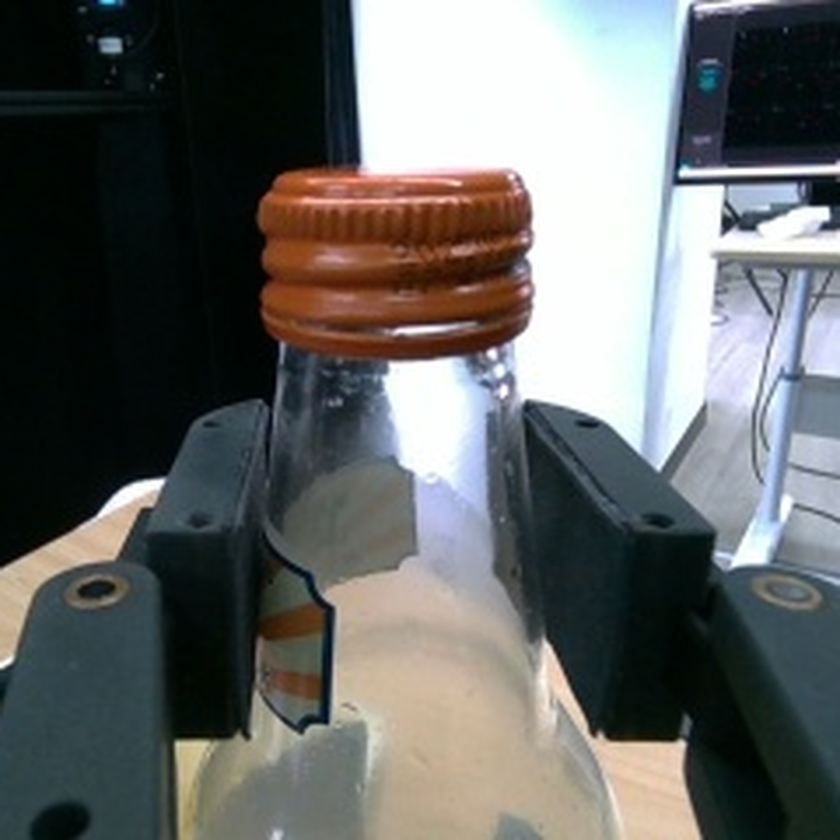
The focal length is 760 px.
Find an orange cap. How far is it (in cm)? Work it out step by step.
Location: (393, 257)
Edge pixels: (264, 264), (526, 264)
Size in pixels = 526 - 264 = 262 px
Actual size ~ 2.7 cm
Depth = focal length * actual size / size in pixels = 760 * 2.7 / 262 = 7.8 cm
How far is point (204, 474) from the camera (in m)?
0.09
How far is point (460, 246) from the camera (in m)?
0.07
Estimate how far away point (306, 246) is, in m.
0.07
